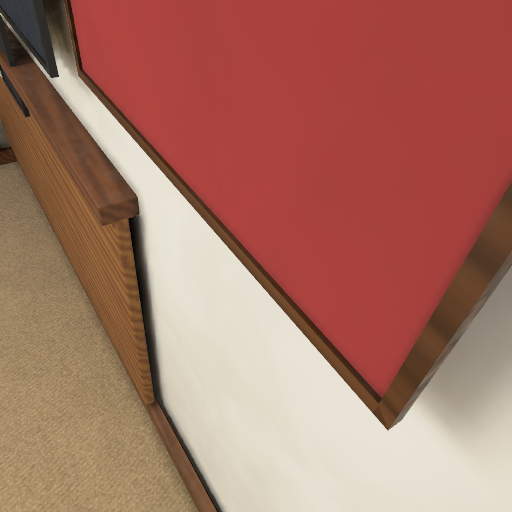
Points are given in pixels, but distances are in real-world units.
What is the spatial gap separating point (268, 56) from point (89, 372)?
1.916 meters

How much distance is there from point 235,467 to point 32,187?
2.216 metres

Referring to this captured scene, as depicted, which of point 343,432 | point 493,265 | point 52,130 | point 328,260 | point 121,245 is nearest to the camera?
point 493,265

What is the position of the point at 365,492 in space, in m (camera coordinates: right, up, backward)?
(0.158, -0.340, -0.626)

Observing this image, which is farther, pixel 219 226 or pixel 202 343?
pixel 202 343

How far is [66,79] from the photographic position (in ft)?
4.208

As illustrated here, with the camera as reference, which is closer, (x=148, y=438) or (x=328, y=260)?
(x=328, y=260)

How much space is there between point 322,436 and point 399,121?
0.553 meters

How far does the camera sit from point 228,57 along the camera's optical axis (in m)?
0.392

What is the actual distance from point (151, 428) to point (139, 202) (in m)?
1.127

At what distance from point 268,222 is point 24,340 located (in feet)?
6.584

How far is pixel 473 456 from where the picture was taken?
42.2cm

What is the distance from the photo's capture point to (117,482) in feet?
5.413

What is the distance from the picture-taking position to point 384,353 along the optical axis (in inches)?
13.81

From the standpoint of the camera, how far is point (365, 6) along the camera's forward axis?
25.5 cm

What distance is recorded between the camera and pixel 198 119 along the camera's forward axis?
0.483m

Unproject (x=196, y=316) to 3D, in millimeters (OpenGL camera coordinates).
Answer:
(-139, -141, -1013)

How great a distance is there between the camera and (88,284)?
77.34 inches

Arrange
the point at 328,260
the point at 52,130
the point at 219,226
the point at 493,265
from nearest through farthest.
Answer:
1. the point at 493,265
2. the point at 328,260
3. the point at 219,226
4. the point at 52,130

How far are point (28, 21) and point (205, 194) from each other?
0.867 metres

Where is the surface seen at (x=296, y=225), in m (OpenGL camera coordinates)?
(0.037, 0.028, -0.393)

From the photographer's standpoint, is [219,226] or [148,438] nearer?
[219,226]

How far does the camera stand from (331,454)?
67.5 centimetres
